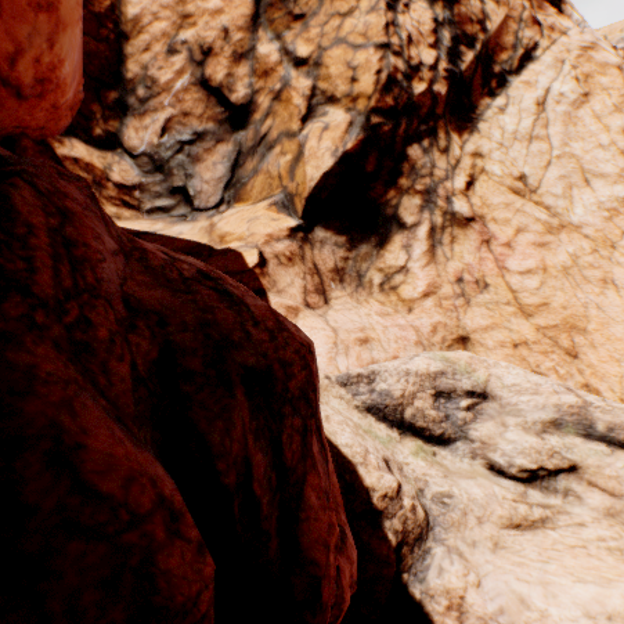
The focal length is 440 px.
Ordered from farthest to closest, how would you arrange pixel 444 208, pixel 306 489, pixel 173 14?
pixel 173 14 → pixel 444 208 → pixel 306 489

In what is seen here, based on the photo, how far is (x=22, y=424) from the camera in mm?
1575

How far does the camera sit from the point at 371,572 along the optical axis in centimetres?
554

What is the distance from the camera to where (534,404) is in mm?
7285

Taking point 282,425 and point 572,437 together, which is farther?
point 572,437

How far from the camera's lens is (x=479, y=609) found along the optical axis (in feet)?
18.4

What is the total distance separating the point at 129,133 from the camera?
15.7 meters

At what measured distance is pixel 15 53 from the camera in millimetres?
5733

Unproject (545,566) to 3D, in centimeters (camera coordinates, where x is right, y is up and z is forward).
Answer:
(296, -327, 566)

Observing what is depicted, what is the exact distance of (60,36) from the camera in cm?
608

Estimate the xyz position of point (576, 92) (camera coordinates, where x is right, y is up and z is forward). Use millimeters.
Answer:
(9748, 8088, 18040)

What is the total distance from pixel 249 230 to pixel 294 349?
9227 millimetres

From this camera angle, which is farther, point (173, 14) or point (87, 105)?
point (173, 14)

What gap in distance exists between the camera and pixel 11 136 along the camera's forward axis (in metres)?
7.02

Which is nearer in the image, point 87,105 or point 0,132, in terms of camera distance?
point 0,132

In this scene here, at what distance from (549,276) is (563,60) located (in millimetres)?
9890

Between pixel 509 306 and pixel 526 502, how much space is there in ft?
25.1

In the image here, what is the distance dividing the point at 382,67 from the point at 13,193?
1373 centimetres

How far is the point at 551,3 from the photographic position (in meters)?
21.2

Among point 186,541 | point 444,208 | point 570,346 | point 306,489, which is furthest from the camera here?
point 444,208

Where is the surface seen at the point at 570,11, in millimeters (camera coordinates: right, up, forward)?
(11262, 13088, 21567)

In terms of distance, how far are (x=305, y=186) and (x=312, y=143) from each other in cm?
136

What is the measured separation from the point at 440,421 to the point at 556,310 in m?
7.76
